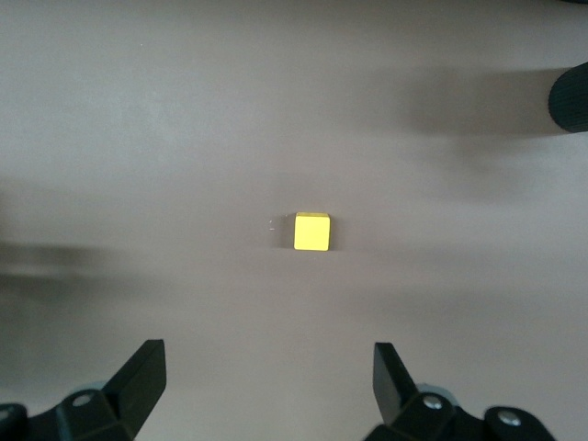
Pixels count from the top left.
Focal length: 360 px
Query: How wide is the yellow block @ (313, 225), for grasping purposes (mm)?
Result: 49
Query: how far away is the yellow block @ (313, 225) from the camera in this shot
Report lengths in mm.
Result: 515
